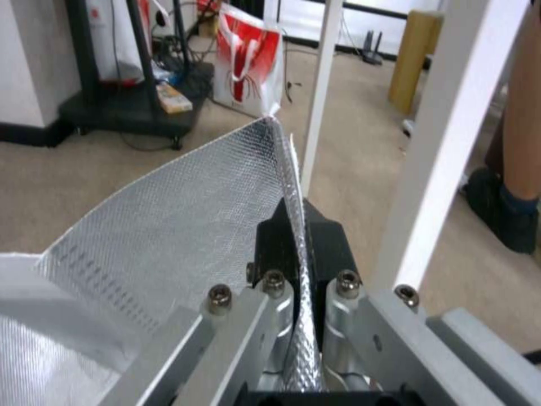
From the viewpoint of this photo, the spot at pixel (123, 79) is 41.8 in away.
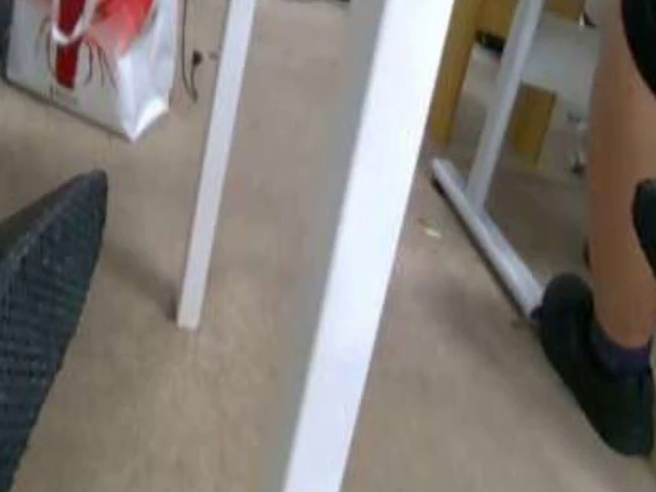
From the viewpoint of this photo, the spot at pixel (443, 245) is 53.1 in away.
